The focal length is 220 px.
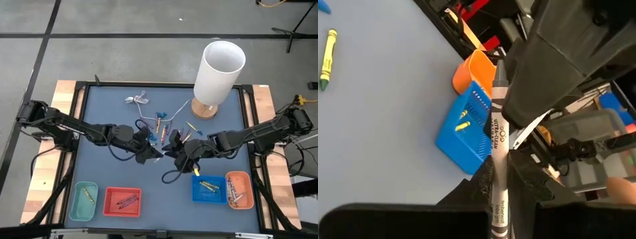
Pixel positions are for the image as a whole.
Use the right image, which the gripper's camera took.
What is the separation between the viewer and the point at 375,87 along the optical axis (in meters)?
0.292

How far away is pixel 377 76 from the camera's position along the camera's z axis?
30.2 centimetres

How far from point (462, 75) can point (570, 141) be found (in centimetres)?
49.5

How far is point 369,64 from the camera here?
0.299m

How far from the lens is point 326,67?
0.239 m

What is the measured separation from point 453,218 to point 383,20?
40.1 centimetres

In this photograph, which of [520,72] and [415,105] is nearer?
[520,72]

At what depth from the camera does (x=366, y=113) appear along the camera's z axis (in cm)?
26.7

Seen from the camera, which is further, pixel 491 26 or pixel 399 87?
pixel 491 26

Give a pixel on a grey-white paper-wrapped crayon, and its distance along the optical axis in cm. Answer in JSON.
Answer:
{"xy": [499, 156], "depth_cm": 9.5}

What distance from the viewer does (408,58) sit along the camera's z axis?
1.211 ft

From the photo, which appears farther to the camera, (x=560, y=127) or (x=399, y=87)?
(x=560, y=127)

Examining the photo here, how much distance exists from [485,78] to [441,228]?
49.6 cm

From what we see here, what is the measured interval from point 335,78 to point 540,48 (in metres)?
0.253

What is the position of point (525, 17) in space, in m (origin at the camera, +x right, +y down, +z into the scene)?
(0.192, -0.402, 0.854)

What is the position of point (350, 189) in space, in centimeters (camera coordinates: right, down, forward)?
(-13.2, 7.3, 21.7)

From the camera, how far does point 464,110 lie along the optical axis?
1.422 feet

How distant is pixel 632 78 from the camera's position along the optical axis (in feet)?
0.484
